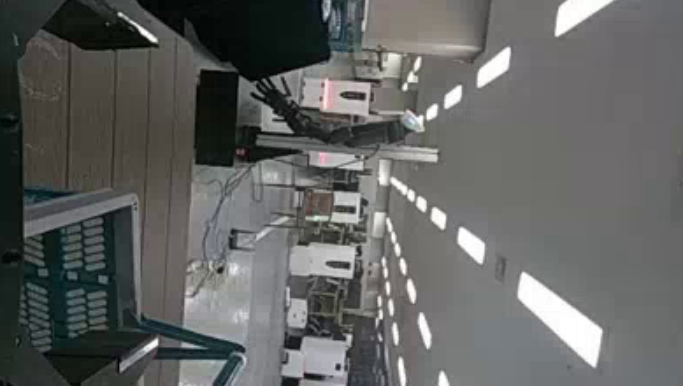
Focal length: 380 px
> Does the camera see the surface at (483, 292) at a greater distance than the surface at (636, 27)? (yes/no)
Yes.
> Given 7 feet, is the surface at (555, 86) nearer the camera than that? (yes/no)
No.
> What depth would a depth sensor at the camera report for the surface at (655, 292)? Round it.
~7 feet.
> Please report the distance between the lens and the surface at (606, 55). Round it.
~9 feet.
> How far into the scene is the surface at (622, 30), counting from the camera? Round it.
~8 feet.
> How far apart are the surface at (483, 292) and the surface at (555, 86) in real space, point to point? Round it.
~8 feet.
